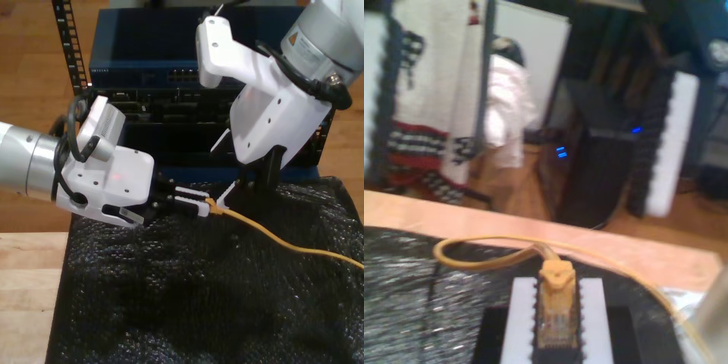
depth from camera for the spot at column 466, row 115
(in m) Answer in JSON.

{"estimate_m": 1.16}

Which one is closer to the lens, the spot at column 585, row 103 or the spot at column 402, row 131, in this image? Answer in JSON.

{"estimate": "spot at column 402, row 131"}

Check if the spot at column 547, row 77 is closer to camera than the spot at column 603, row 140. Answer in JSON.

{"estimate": false}

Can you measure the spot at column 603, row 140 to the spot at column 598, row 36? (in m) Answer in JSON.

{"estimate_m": 0.86}

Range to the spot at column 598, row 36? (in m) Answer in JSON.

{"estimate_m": 2.37}

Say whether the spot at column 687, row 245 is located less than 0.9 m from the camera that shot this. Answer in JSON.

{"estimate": false}

